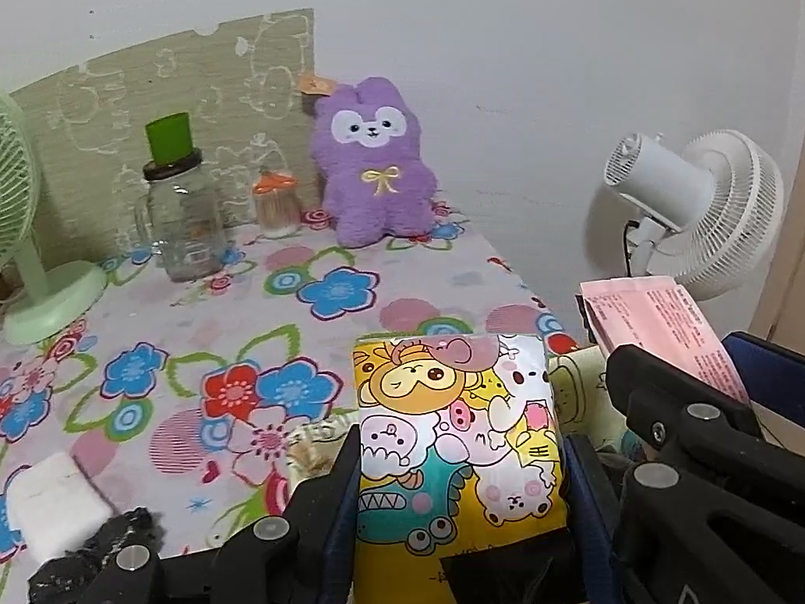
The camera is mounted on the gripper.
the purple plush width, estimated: 12.1 centimetres
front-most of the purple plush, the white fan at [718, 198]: the purple plush
